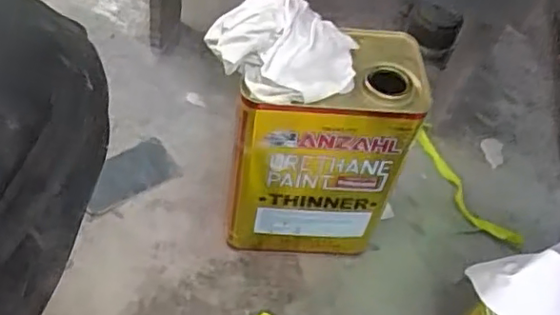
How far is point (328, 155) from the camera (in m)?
0.604
